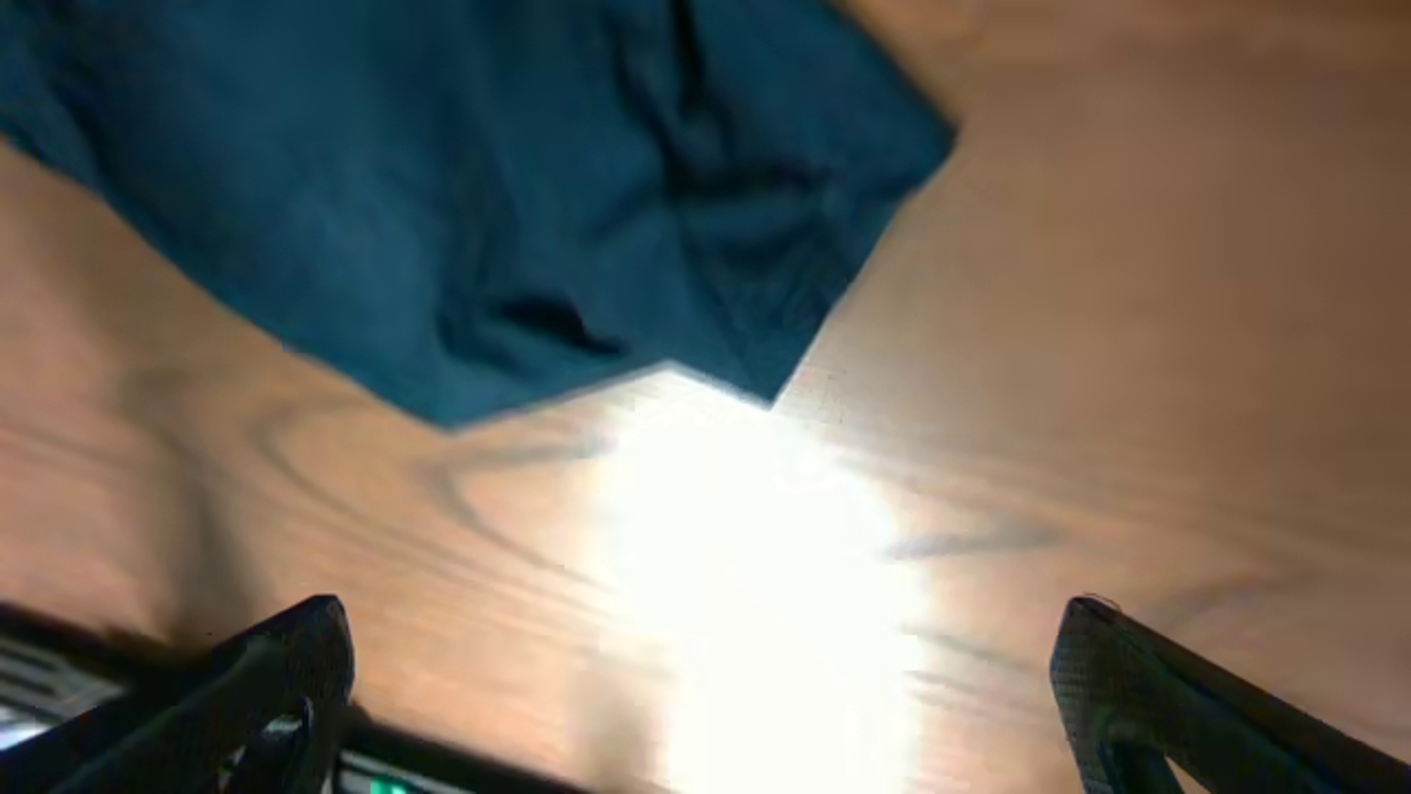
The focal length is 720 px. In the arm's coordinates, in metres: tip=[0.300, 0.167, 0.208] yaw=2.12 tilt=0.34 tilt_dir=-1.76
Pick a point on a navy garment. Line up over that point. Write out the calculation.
Navy garment: at (516, 197)
Going straight down, the gripper lands at: (830, 376)
Error right in the image ~ -0.135 m
Error up in the image ~ 0.073 m
Image right, in the arm's axes = (cos(yaw), sin(yaw)) = (cos(2.12), sin(2.12)) = (-0.522, 0.853)
Image up, in the arm's axes = (-sin(yaw), cos(yaw)) = (-0.853, -0.522)
Move = error right * image right + error up * image up = -0.135 * (-0.522, 0.853) + 0.073 * (-0.853, -0.522) = (0.008, -0.153) m
New position = tip + move = (0.300, 0.167) + (0.008, -0.153) = (0.308, 0.014) m
Length of the move = sqrt(0.008**2 + (-0.153)**2) = 0.153 m
Lined up already (within 0.02 m)? 0.153 >= 0.02, so no
